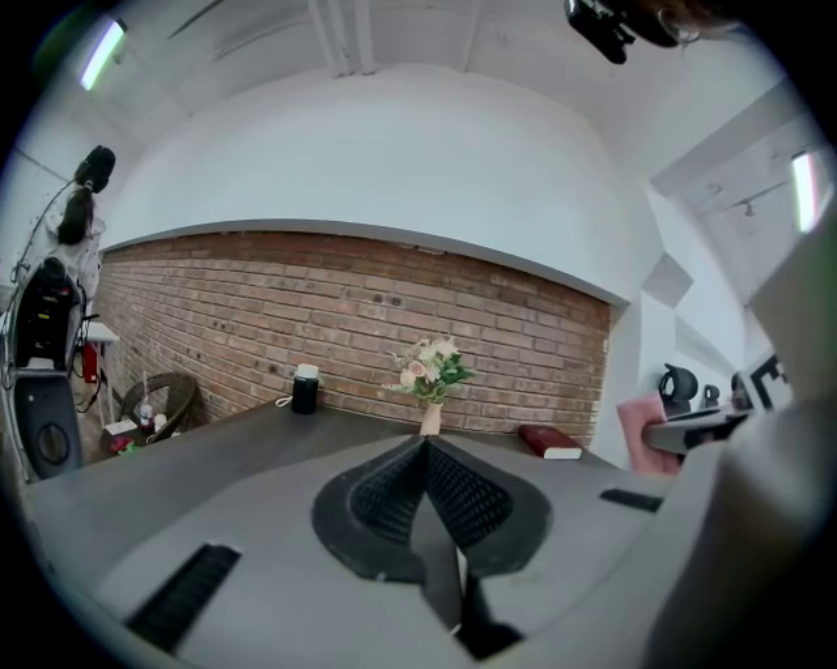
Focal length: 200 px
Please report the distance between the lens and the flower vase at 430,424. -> 572 millimeters
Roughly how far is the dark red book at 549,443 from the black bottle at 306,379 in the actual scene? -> 831 millimeters
